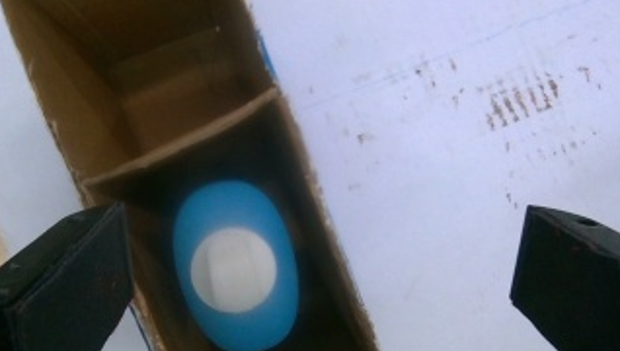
Please tell me the depth of point 344,55 as seen from the camera. Answer: Around 37.1 centimeters
Estimate the distance between the camera and point 322,53. Answer: Around 36.9 centimeters
what depth is point 439,166 at Answer: Around 38.3 centimeters
Checking: how far is point 496,112 from my camera right now? Answer: Around 39.1 centimeters
Estimate the camera's range to point 523,45. Answer: Around 39.6 centimeters
Give an estimate of the distance between point 599,147 and point 523,45. Answer: Around 11.8 centimeters
